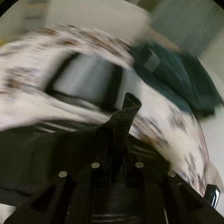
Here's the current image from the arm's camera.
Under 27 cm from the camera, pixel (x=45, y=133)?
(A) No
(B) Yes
(B)
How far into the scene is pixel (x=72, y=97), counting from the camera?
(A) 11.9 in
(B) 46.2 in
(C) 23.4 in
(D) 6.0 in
(A)
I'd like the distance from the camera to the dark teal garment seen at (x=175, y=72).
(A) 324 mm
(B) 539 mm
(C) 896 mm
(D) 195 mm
(B)
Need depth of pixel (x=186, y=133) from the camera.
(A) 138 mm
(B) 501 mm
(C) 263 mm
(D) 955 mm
(B)
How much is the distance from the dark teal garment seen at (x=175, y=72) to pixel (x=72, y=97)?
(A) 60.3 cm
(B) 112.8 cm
(A)
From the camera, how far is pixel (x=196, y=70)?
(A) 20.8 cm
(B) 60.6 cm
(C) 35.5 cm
(B)
